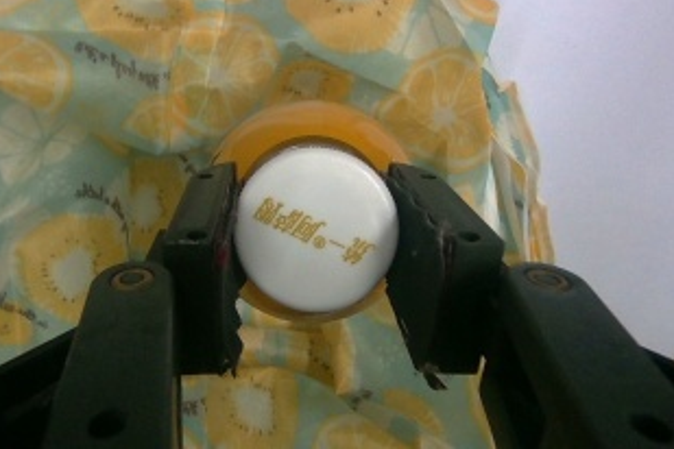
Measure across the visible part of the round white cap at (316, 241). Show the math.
Real span ≈ 3.2 cm
Endpoints: (316, 147), (316, 310)
Apparent span = 310 - 147 = 163 px
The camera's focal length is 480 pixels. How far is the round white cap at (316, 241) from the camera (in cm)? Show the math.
Distance = focal length · real span / apparent span = 480 · 3.2 / 163 = 9.4 cm
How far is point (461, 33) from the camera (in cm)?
16.8
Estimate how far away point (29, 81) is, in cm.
15.2
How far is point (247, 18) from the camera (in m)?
0.176
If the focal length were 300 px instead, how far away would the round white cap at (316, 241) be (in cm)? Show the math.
Distance = focal length · real span / apparent span = 300 · 3.2 / 163 = 5.9 cm
